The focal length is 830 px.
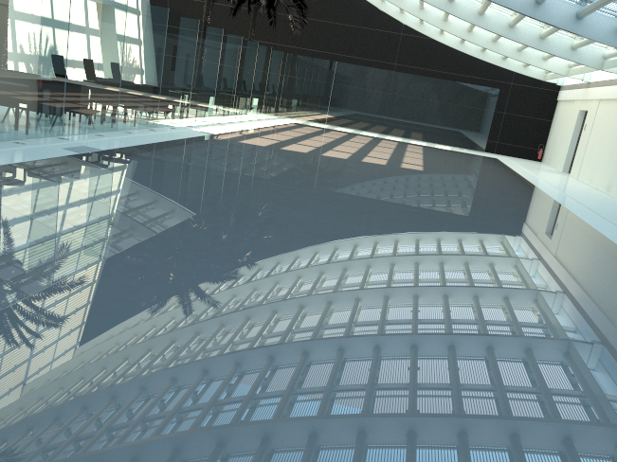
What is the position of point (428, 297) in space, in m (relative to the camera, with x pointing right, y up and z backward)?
(1.08, -0.60, -7.49)

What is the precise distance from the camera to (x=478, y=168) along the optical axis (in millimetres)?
27510

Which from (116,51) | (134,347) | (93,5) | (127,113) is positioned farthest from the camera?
(127,113)

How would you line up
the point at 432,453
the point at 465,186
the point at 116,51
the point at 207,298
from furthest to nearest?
the point at 465,186 > the point at 116,51 > the point at 207,298 > the point at 432,453

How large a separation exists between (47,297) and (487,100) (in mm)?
33904

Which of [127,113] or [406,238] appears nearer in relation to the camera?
[406,238]

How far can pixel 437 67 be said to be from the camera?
3892cm

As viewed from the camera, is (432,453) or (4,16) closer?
(432,453)

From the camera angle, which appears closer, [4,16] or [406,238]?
[406,238]

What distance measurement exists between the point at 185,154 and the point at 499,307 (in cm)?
969

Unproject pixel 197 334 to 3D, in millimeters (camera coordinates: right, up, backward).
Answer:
(-707, -653, -5244)

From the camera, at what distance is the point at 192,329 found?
17.5 feet

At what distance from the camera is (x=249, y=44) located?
30084 millimetres

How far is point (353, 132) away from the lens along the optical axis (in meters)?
37.4

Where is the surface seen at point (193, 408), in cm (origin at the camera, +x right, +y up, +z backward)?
(-57, -87, -403)

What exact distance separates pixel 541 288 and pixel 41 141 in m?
8.69

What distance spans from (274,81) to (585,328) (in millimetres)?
29949

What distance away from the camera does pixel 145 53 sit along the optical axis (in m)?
19.2

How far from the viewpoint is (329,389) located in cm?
465

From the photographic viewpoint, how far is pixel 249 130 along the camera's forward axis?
26750 mm

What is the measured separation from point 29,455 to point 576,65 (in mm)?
29834

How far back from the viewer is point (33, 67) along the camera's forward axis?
13.8 meters

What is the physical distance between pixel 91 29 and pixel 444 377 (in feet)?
41.3
